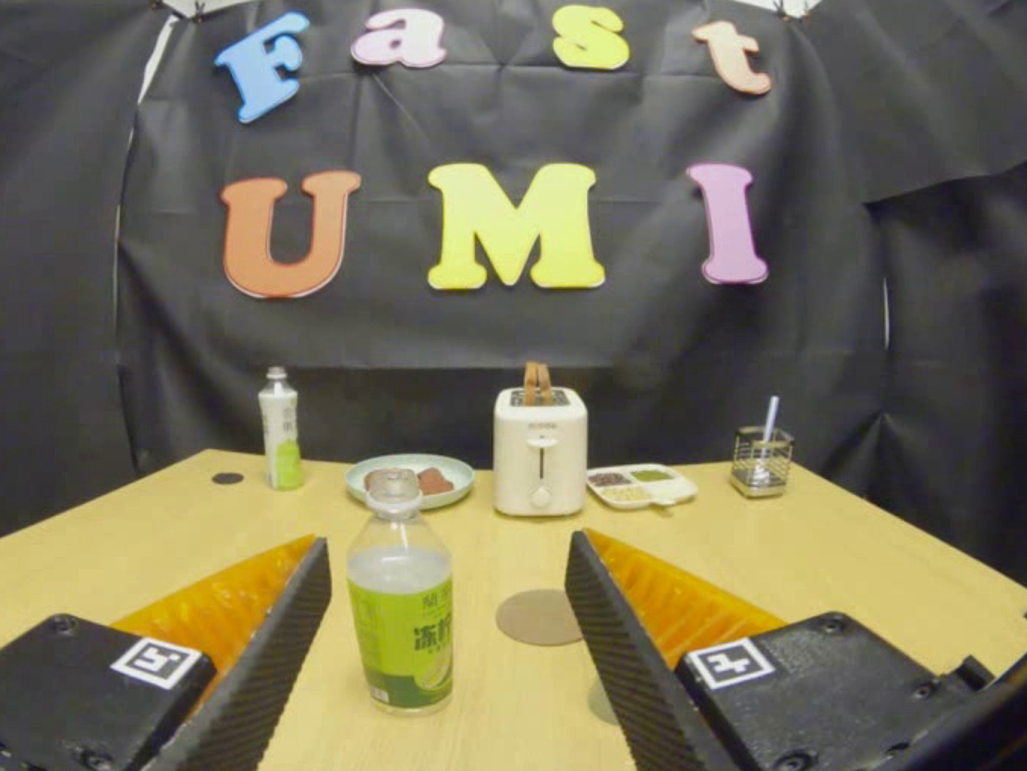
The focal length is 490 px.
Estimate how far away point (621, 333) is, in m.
0.89
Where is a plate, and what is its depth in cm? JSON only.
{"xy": [446, 465], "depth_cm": 80.6}
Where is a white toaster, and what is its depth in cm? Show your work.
Position in the image: (540, 431)
Opposite edges: (493, 451), (586, 451)
Span in pixels = 586 - 493 = 93 px
Real span ≈ 11.8 cm
Depth = focal length * real span / span in pixels = 490 * 11.8 / 93 = 62.2 cm
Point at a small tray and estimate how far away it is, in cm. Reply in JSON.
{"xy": [634, 484], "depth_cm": 66.7}
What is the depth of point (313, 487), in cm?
72.7
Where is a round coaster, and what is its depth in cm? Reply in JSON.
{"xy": [534, 616], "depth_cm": 34.3}
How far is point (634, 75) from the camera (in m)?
0.91
